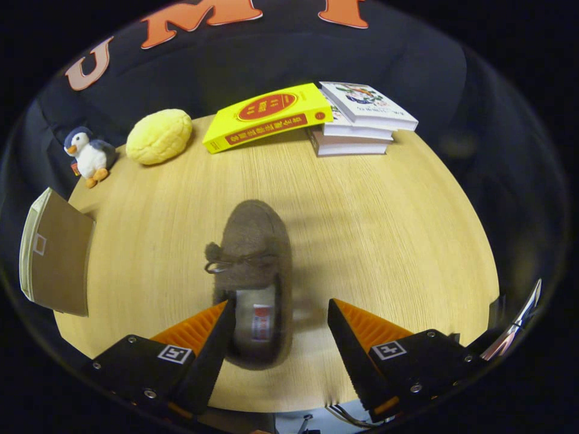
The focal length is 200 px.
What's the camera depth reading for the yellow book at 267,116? 0.327 m
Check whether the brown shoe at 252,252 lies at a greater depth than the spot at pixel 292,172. no
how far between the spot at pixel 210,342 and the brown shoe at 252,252 0.107 m
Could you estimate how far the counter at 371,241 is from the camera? 0.260 m
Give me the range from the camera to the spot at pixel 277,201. 0.304 m
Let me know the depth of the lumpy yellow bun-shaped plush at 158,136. 0.314 m
